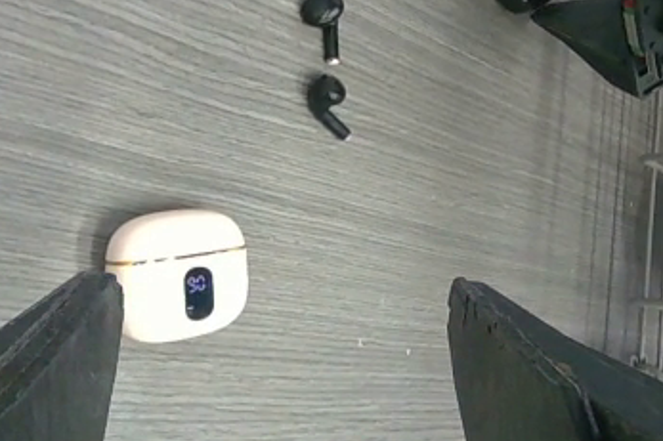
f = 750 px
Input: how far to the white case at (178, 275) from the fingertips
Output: roughly 0.111 m
